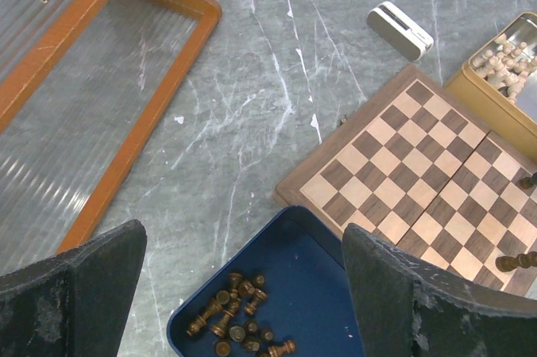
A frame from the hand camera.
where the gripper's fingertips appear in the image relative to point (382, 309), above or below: above
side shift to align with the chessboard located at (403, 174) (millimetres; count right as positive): 186
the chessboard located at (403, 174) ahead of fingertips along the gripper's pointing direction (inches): 7.8
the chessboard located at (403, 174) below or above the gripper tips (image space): above
